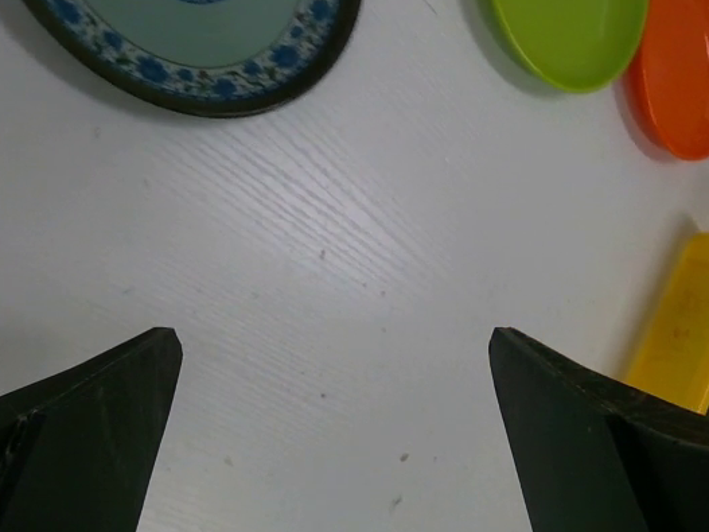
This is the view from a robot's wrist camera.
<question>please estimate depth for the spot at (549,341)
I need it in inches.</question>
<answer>around 14 in</answer>
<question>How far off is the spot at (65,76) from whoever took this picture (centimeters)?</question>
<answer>around 20 cm</answer>
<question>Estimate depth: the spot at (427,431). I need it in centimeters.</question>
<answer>around 31 cm</answer>
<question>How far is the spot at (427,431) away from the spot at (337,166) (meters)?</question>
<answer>around 0.16 m</answer>
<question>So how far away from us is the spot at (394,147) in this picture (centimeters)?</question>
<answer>around 28 cm</answer>
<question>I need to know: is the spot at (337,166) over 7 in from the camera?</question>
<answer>yes</answer>
